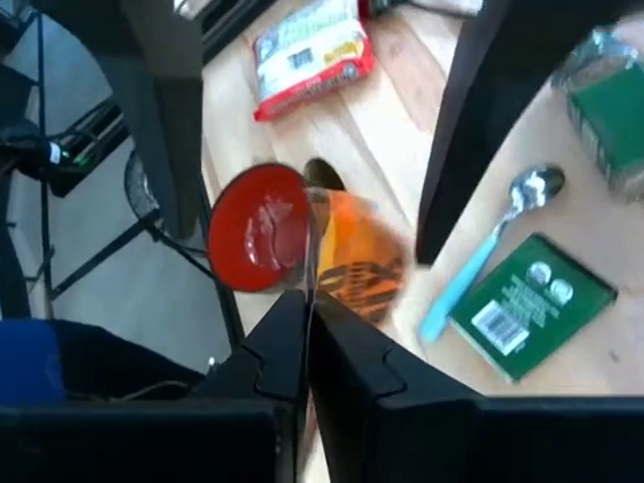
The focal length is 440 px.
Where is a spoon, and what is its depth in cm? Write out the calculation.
Position in the image: (537, 185)
Edges: (419, 326), (553, 165)
Size in pixels = sqrt((553 - 419)**2 + (326 - 165)**2) = 209 px
Actual size ~ 14.8 cm
Depth = focal length * actual size / size in pixels = 440 * 14.8 / 209 = 31.2 cm
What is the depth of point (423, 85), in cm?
38.5
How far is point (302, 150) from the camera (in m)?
0.445
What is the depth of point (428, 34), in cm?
39.5
